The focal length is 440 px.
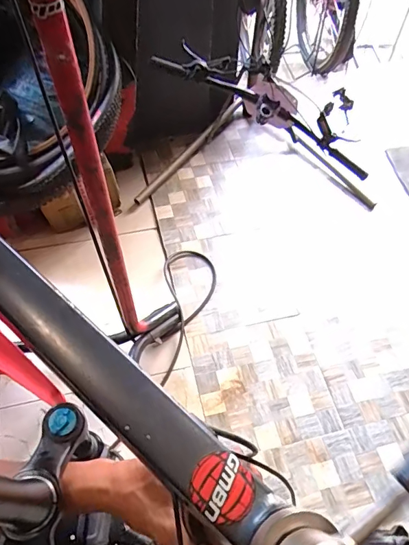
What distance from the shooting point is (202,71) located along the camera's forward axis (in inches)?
50.02

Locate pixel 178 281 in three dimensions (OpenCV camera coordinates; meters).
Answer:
(-0.093, 0.033, 1.542)

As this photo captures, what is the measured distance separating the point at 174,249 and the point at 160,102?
1.785ft

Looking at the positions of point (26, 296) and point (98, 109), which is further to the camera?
point (98, 109)

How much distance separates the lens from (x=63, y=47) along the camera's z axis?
1.752 ft

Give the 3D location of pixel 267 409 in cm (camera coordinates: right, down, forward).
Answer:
(19.0, 41.5, 132.5)

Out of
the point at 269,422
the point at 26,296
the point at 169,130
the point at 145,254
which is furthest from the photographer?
the point at 169,130

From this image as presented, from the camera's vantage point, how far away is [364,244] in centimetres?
168.3

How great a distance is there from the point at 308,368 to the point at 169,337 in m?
0.456

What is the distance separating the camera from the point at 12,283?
33.1 centimetres

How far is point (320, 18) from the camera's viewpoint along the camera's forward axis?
2127 mm

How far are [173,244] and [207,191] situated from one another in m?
0.290

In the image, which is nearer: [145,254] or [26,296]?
[26,296]

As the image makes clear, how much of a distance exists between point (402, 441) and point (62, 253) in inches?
51.04

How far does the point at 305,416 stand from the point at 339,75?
1.657 meters

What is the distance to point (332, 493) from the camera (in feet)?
3.925

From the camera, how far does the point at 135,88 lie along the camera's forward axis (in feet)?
4.830

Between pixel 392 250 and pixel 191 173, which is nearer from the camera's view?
pixel 392 250

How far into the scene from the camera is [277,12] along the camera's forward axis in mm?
1752

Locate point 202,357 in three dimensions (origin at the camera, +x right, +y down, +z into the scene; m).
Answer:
(-0.006, 0.276, 1.411)

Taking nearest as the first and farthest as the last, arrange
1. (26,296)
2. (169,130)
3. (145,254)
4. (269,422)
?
(26,296) → (269,422) → (145,254) → (169,130)

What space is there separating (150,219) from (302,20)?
145.8cm

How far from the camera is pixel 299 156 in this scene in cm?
190.0
